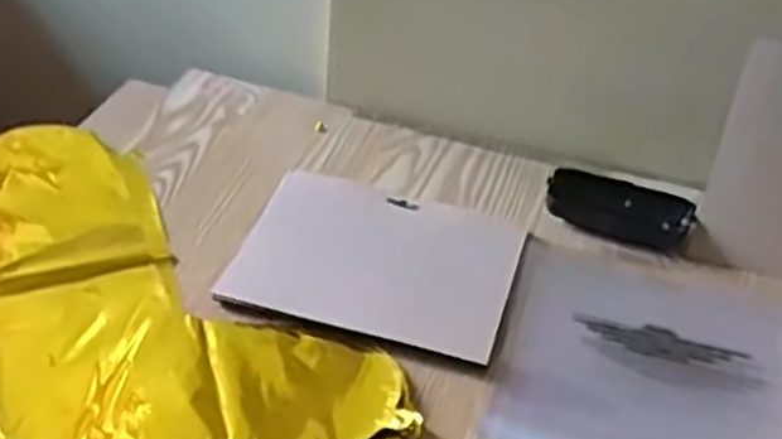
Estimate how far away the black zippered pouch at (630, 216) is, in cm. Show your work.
Endpoints: (546, 190), (690, 230)
Real size ≈ 11.9 cm
Size in pixels = √((690 - 546)² + (230 - 190)²) = 149 px
Focal length ≈ 950 px
Depth = focal length · real size / size in pixels = 950 · 11.9 / 149 = 75.9 cm
